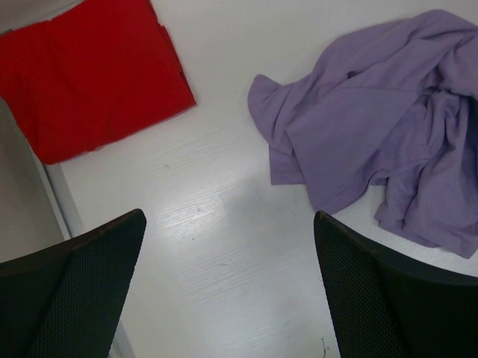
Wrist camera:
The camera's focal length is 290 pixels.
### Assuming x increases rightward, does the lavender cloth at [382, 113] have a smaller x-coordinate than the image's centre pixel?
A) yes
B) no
B

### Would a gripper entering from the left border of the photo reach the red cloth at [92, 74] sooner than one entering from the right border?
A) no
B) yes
B

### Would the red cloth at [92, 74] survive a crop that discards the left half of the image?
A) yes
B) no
B

